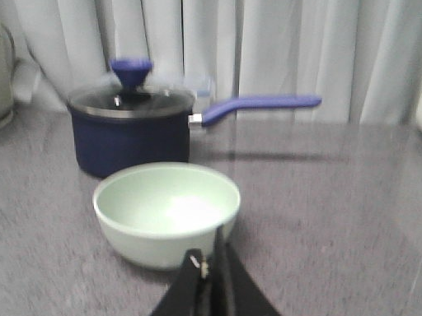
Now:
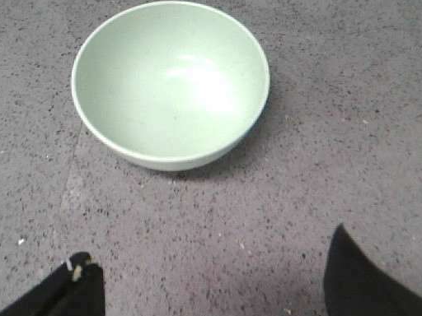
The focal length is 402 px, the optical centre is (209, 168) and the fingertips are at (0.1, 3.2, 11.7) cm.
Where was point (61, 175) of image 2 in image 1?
[69, 285]
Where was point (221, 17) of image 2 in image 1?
[203, 175]
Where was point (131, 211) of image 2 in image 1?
[127, 308]
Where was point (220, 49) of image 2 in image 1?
[203, 195]
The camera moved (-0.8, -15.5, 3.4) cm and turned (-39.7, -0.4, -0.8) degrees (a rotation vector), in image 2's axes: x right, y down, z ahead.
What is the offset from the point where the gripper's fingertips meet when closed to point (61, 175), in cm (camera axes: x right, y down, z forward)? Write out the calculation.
Same point in image 1: (69, 285)
Lens distortion: small
Corrected for the turn = (69, 285) rotated by (39.7, 0.4, 0.8) degrees = (66, -9)
Shift in y = -9 − 175 = -184 px
Pixels from centre = -9 − 168 = -177 px
Depth = (focal length × move down − pixels from centre × move ahead) ÷ shift = (402 × (-15.5) − (-177) × 3.4) ÷ (-184) = (-6231 − (-601.8)) ÷ (-184) = -5629.2 ÷ (-184) = 30.6 cm
Right of the camera = (x − centre x) × depth ÷ focal length = (61 − 209) × 30.6 ÷ 402 = -11.3 cm
Down from the camera = (y − centre y) × depth ÷ focal length = (175 − 168) × 30.6 ÷ 402 = 0.5 cm
Offset = (right, down, depth) − fingertips = (-11.3, 0.5, 30.6) − (0.1, 3.2, 11.7) = (-11.4, -2.7, 18.9) cm
Between the fingers? no
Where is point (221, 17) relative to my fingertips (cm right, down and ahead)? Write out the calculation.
Same point in image 1: (203, 175)
Lens distortion: small
Corrected for the turn = (203, 175) rotated by (39.7, 0.4, 0.8) degrees = (207, -154)
Shift in y = -154 − 17 = -171 px
Pixels from centre = -154 − 168 = -322 px
Depth = (focal length × move down − pixels from centre × move ahead) ÷ shift = (402 × (-15.5) − (-322) × 3.4) ÷ (-171) = (-6231 − (-1094.8)) ÷ (-171) = -5136.2 ÷ (-171) = 30.0 cm
Right of the camera = (x − centre x) × depth ÷ focal length = (221 − 209) × 30.0 ÷ 402 = 0.9 cm
Down from the camera = (y − centre y) × depth ÷ focal length = (17 − 168) × 30.0 ÷ 402 = -11.3 cm
Offset = (right, down, depth) − fingertips = (0.9, -11.3, 30.0) − (0.1, 3.2, 11.7) = (0.8, -14.5, 18.3) cm
Between the fingers? no
